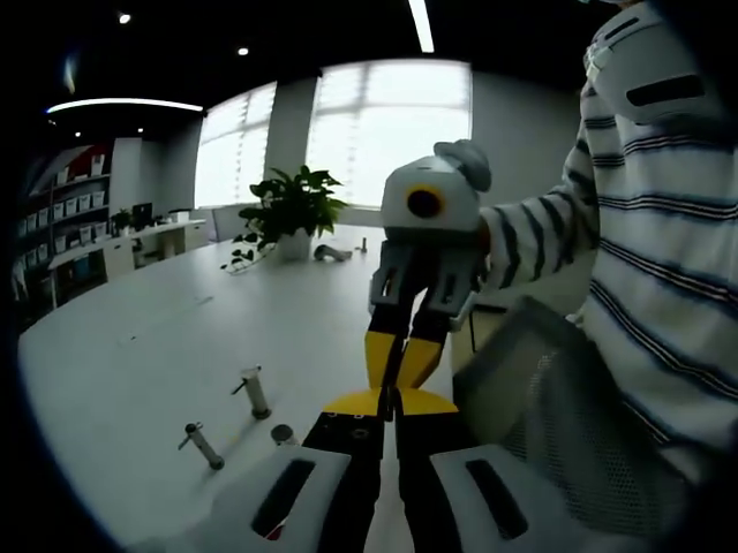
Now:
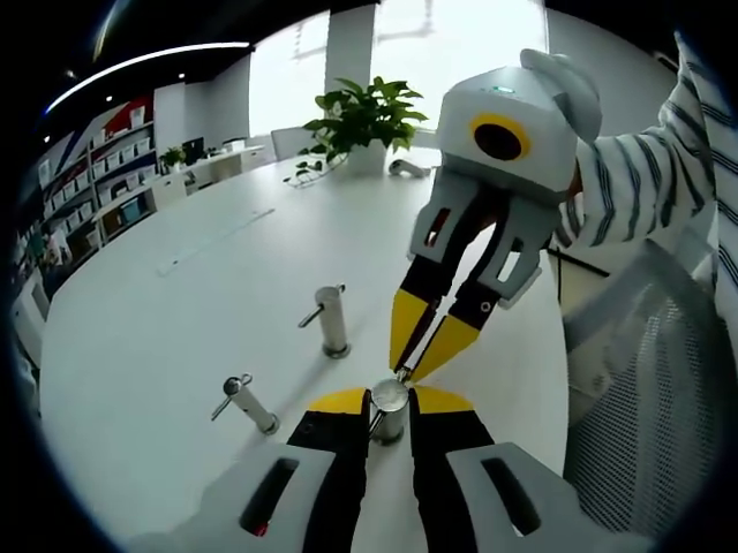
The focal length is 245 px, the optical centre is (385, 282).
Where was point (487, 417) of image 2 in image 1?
hidden
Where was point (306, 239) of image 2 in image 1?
[238, 325]
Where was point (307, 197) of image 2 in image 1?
[242, 283]
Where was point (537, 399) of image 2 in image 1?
hidden
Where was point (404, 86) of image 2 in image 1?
[326, 175]
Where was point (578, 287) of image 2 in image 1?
hidden
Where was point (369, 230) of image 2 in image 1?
[289, 318]
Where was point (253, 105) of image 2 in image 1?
[199, 175]
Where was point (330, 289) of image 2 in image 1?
[250, 369]
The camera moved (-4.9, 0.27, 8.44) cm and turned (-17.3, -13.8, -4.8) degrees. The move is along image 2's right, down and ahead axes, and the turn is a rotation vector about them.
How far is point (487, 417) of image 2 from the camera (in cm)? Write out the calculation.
In image 1: hidden, so can't triangulate
Depth by eye ≈ 16.4 cm
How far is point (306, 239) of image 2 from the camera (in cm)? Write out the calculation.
In image 1: (238, 325)
Lens distortion: too large to triangulate
Depth by eye ≈ 38.8 cm
